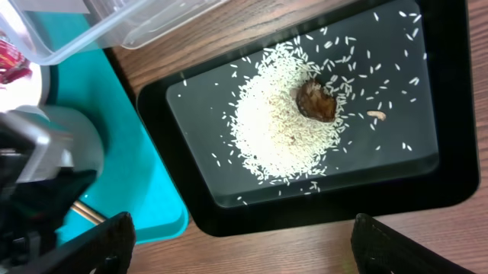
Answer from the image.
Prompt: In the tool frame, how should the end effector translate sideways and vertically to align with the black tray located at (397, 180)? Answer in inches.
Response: right: 6.3 in; down: 2.9 in

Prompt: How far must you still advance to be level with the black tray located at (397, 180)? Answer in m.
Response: approx. 0.140 m

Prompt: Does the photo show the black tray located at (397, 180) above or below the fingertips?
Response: above

